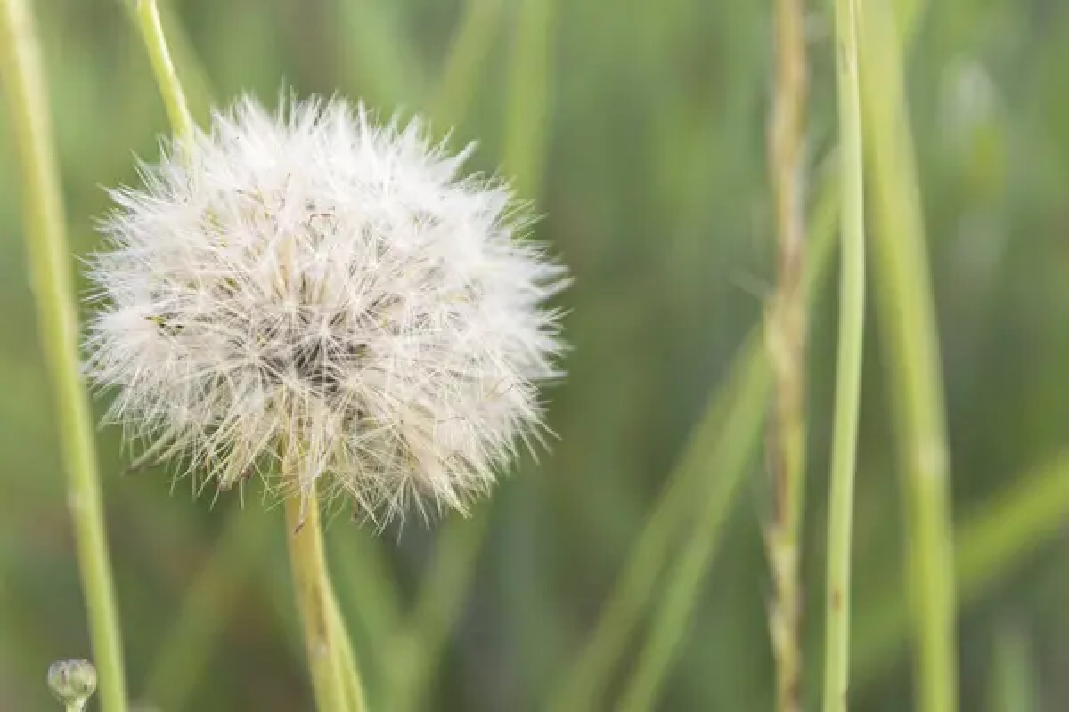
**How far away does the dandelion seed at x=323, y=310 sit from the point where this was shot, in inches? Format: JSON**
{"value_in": 7.3}

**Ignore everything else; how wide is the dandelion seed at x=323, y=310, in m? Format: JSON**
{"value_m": 0.041}

